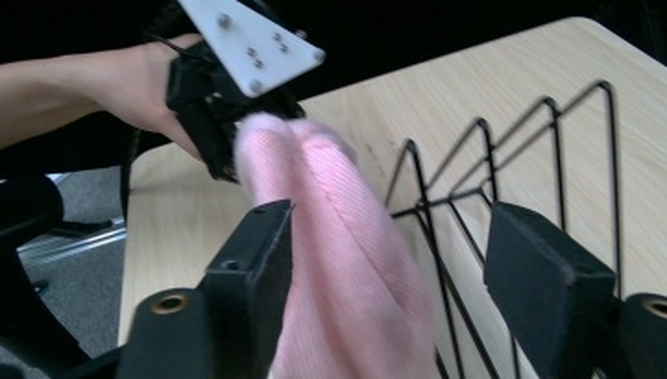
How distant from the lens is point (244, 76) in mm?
221

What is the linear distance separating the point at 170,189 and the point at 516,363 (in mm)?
360

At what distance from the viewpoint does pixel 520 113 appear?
42.2 centimetres

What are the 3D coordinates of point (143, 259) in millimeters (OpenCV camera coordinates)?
(-176, 65, 378)

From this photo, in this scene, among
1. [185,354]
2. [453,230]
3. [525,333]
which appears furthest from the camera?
[453,230]

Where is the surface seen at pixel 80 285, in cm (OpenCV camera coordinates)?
(-74.4, 28.4, 120.1)

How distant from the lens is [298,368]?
0.459 feet

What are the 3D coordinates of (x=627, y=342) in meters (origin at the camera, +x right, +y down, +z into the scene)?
(0.046, 0.024, 0.060)

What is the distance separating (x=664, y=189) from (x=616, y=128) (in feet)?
0.262

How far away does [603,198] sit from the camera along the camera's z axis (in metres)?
0.339

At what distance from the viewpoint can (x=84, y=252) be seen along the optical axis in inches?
50.44

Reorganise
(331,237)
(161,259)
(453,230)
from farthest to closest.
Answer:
(161,259)
(453,230)
(331,237)

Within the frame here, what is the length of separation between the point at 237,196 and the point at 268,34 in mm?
217

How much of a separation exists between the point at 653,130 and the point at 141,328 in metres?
0.469

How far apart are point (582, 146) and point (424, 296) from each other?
1.027ft

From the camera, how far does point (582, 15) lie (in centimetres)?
125.8

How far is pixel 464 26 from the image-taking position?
45.61 inches

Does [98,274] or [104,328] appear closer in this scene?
[104,328]

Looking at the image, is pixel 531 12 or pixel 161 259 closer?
pixel 161 259

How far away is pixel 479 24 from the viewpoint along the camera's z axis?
46.25 inches

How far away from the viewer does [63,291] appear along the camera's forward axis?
1201 millimetres

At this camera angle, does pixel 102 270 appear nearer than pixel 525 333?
No
